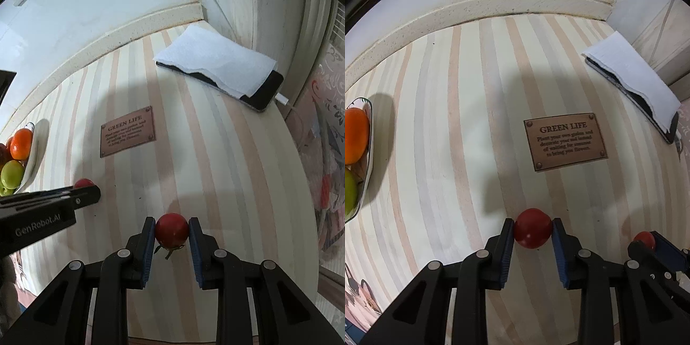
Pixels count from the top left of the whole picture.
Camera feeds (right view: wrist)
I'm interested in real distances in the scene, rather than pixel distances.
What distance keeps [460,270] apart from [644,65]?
0.265m

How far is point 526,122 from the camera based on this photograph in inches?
5.35

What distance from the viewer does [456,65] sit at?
0.144 meters

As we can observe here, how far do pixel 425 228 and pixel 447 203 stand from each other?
35 millimetres

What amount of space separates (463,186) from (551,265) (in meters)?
0.103

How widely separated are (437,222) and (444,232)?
0.011 metres

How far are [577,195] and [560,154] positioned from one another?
0.038 metres

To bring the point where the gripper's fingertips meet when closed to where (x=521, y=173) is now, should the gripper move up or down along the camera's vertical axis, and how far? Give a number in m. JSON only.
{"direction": "up", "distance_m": 0.040}

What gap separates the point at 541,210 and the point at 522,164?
0.040 metres

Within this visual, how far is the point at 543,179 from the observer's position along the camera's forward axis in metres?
0.131

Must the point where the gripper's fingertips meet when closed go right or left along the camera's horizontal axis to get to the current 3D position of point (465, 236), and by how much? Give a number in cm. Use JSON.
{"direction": "left", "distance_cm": 5.6}

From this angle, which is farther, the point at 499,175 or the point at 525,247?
the point at 499,175

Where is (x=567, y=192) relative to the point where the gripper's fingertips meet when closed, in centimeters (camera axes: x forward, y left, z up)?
(0.2, -3.0, 2.5)

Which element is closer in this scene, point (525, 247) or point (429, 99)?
point (525, 247)

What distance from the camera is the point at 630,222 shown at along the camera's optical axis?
12.7 centimetres

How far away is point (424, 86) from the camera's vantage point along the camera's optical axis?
0.142 m

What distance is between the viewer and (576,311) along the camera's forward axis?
11.7 centimetres

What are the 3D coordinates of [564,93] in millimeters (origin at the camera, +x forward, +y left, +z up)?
(139, -44, 77)

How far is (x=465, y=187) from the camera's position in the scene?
131 millimetres

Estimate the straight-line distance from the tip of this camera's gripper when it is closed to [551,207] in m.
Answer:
0.021

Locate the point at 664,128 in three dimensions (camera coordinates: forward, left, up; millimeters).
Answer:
(122, -163, 53)

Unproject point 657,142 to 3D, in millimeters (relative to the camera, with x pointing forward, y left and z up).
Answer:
(135, -162, 38)

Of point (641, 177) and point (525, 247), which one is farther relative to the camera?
point (641, 177)

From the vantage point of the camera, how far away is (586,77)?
0.464 ft

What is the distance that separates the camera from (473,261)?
69mm
